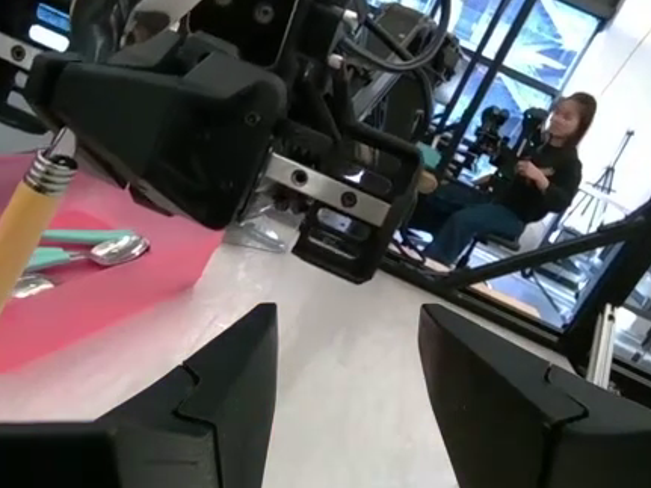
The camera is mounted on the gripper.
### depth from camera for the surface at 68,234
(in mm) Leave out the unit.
453

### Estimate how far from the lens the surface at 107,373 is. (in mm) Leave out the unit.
345

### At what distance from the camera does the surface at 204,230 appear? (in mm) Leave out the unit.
485

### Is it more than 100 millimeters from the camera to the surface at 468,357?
no

